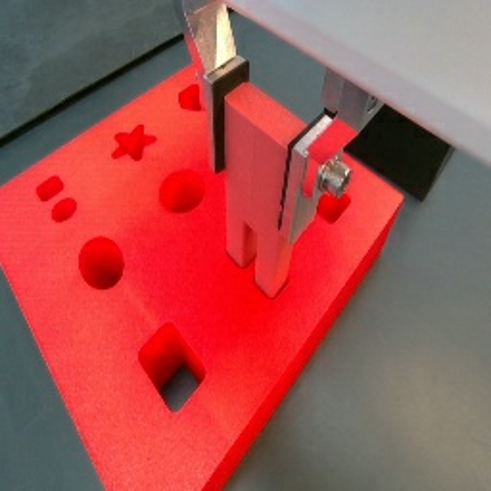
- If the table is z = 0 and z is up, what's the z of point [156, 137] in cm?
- 4.9 cm
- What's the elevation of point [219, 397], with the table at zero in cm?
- 4.9 cm
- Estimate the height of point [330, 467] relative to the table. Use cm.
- 0.0 cm
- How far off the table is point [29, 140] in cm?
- 0.0 cm
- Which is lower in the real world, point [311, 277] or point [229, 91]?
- point [311, 277]
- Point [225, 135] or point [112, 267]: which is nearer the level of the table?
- point [112, 267]
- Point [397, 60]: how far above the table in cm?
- 17.2 cm
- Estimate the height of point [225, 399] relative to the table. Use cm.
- 4.8 cm
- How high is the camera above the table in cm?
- 20.5 cm
